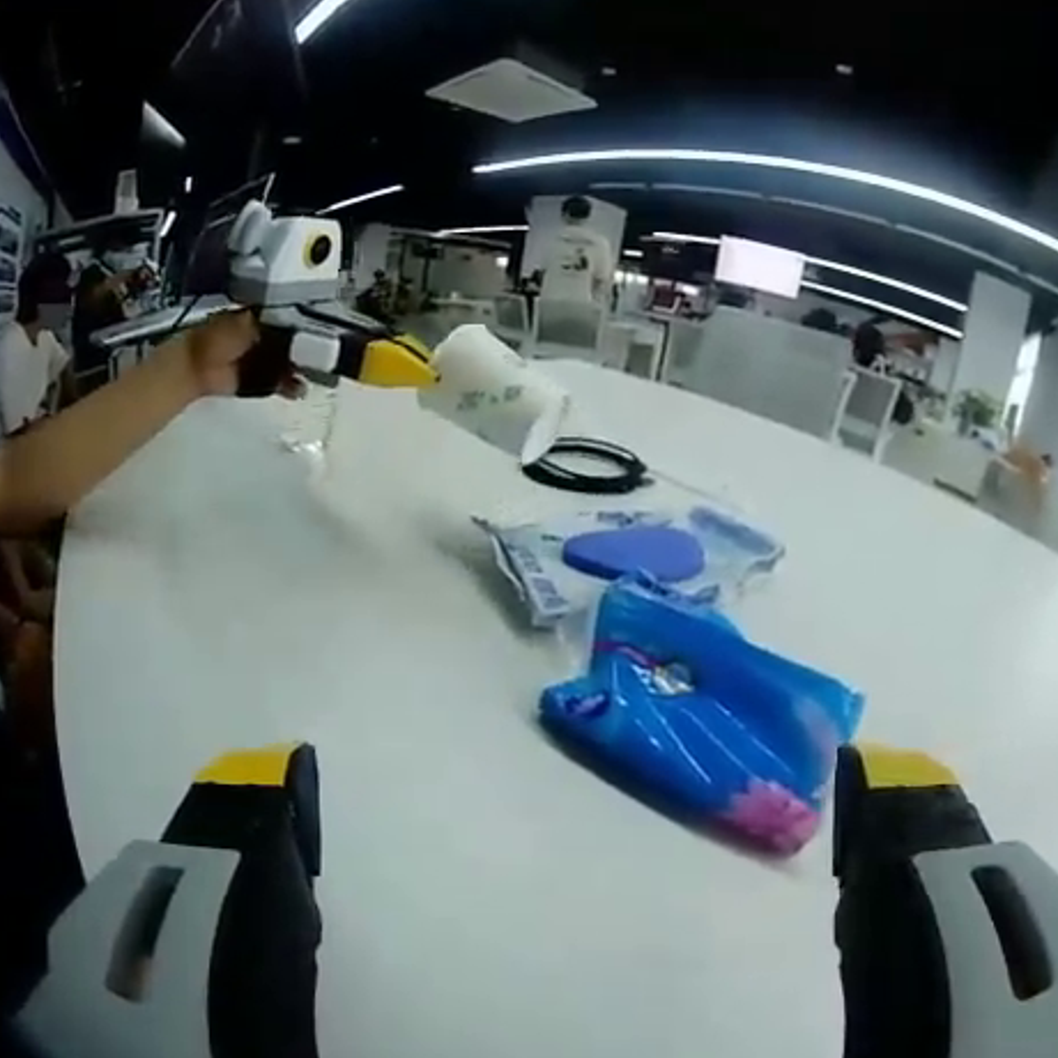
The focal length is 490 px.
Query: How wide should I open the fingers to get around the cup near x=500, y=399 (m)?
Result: 0.055 m.
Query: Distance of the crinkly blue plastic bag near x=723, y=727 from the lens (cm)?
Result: 18.6 cm.
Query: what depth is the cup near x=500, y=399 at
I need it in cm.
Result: 28.5 cm.
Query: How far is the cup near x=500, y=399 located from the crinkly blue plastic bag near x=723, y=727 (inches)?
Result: 8.6 in.
